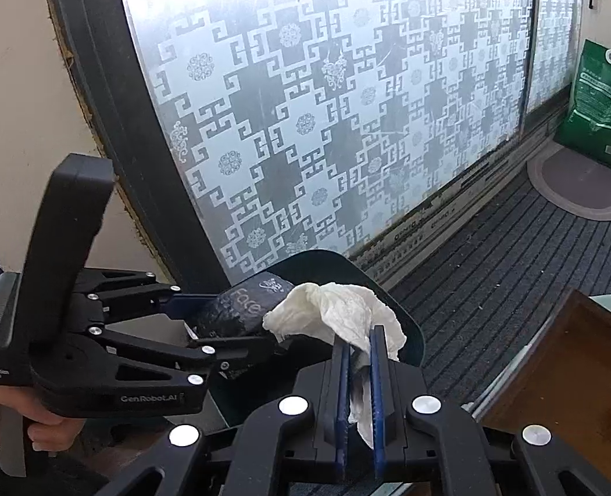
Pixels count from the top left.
Comparing how far the surface at (301,422) and the surface at (140,252) are from the camera, the nearer is the surface at (301,422).
In the real scene, the surface at (159,250) and the surface at (301,422) are separated by 33 centimetres, point to point.
In this photo, of the surface at (333,151) and the surface at (540,171), the more distant one is the surface at (540,171).
The distance from the surface at (504,311) to the surface at (350,194) is 40 centimetres.
The surface at (504,311) sits 64 centimetres from the camera.
The surface at (350,194) lies at roughly 55 centimetres from the camera.
The surface at (159,250) sits 36 centimetres from the camera.
